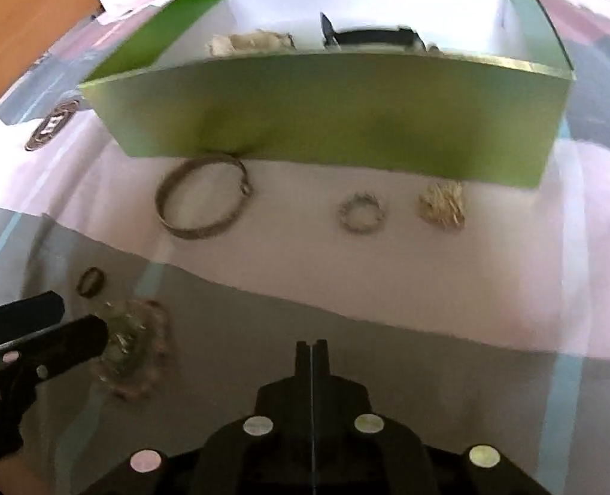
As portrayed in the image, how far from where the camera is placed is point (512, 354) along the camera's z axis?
0.127 metres

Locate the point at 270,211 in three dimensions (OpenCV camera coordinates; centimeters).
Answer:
(-1.8, -1.9, 19.1)

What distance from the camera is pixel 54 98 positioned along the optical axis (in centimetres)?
38.1

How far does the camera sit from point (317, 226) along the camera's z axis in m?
0.180

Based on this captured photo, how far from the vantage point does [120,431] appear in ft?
0.468

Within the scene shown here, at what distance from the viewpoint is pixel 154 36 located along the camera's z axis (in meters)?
0.241

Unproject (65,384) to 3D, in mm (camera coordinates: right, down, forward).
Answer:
(-132, 74, 162)

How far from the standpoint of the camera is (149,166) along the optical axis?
23.7cm

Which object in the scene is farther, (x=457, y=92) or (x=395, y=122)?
(x=395, y=122)

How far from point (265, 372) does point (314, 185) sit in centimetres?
10.0

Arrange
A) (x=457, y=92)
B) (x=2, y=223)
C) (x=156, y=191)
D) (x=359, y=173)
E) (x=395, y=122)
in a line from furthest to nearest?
(x=2, y=223) > (x=156, y=191) > (x=359, y=173) > (x=395, y=122) > (x=457, y=92)

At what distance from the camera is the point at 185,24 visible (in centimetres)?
26.9

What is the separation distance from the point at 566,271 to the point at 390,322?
8.7cm

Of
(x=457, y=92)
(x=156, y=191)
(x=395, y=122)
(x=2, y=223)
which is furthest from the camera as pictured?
(x=2, y=223)

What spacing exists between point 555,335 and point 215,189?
0.628ft

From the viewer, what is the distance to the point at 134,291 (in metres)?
0.184

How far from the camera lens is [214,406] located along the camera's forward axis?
0.468ft

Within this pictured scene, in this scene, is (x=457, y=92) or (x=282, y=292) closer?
(x=457, y=92)

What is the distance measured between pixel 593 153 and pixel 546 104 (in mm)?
89

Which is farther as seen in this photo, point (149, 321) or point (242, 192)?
point (242, 192)

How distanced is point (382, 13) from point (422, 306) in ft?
0.896

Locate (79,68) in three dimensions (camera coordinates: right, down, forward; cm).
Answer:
(-32.8, -26.2, 41.7)

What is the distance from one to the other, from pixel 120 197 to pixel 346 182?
0.500 feet
